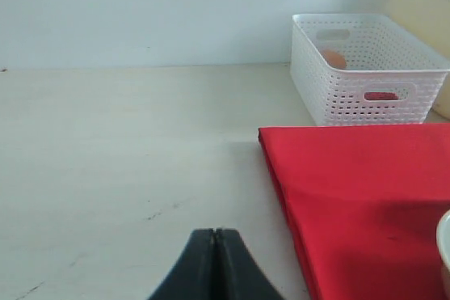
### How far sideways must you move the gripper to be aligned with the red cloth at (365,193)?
14.6 centimeters right

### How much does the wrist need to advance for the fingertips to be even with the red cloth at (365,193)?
25.1 centimeters

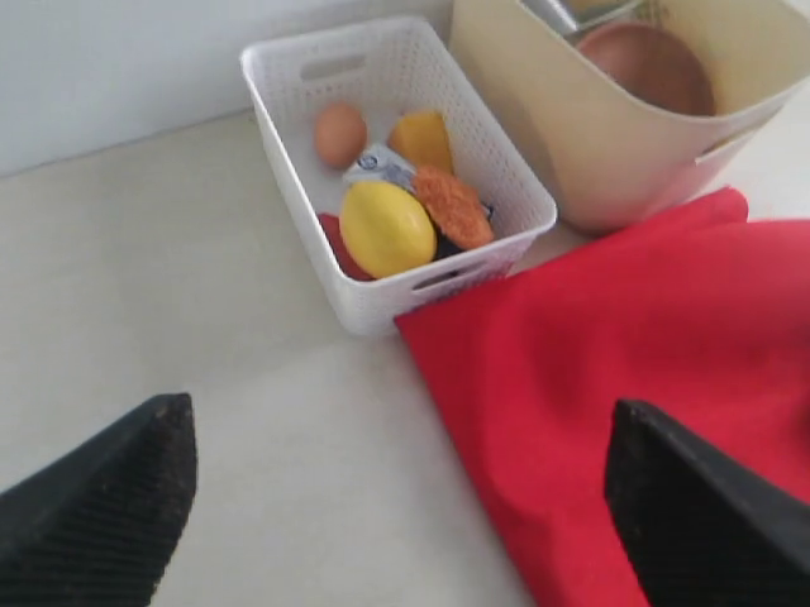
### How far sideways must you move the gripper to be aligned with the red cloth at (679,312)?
19.3 centimeters right

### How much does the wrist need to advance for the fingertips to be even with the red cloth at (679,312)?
30.3 centimeters

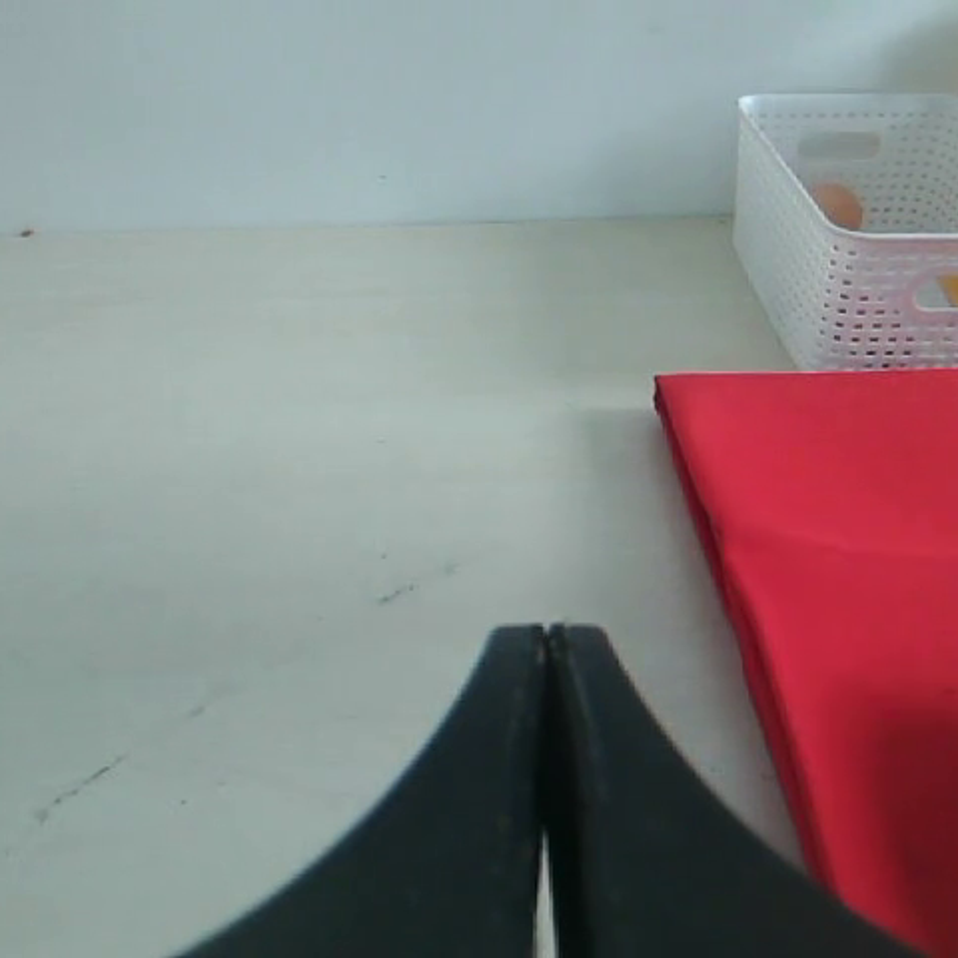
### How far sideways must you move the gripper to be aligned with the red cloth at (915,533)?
14.5 centimeters right

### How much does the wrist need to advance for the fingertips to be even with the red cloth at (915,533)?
25.3 centimeters

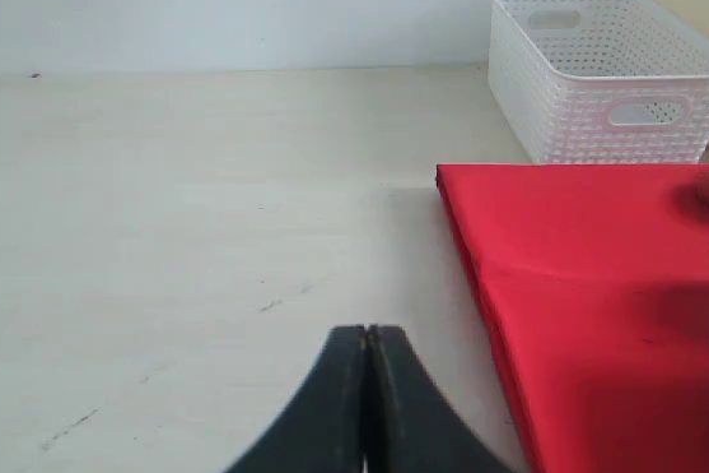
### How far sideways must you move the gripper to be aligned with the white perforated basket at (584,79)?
15.2 centimeters right

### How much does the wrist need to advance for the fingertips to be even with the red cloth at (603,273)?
24.8 centimeters

